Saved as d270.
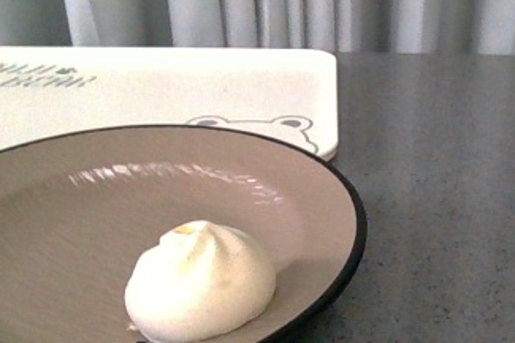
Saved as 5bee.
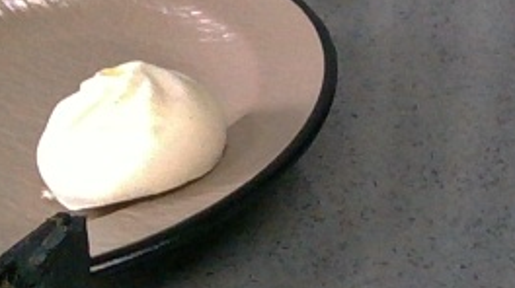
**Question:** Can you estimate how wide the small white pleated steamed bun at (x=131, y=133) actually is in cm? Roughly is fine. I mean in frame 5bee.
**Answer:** 6 cm.

